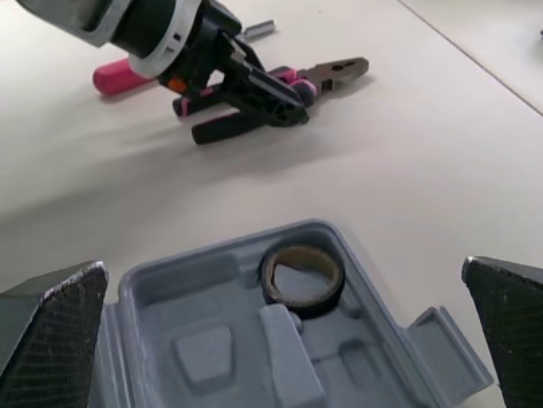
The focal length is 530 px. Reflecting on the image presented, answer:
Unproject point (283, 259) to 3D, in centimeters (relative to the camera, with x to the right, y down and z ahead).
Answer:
(0.6, 3.0, 28.0)

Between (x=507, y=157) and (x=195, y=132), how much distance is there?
0.209m

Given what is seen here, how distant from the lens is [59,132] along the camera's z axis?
0.399 m

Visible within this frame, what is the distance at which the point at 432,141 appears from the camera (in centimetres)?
36.6

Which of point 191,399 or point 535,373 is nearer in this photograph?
point 535,373

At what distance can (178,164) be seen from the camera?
0.362m

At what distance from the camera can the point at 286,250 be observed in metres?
0.281

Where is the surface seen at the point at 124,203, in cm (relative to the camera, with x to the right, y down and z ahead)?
(-9.6, 0.0, 33.7)

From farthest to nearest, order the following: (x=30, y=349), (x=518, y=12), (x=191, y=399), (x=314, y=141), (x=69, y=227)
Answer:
(x=518, y=12)
(x=314, y=141)
(x=69, y=227)
(x=191, y=399)
(x=30, y=349)

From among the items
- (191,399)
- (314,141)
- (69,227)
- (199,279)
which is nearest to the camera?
(191,399)

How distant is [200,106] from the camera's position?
40.1 centimetres

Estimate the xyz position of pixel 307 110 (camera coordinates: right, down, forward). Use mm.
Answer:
(26, -69, 399)

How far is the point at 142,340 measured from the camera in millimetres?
250

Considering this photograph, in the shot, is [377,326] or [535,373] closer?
[535,373]

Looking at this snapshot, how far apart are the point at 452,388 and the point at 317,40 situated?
344 mm

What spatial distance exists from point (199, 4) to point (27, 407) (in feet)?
0.977

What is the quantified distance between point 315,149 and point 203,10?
116 millimetres

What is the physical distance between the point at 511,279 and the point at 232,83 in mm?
284

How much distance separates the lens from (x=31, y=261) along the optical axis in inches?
11.97

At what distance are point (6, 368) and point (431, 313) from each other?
0.199 m

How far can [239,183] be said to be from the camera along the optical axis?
34.4 centimetres

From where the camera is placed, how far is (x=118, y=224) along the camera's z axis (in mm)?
322

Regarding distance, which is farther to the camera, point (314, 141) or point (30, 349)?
point (314, 141)
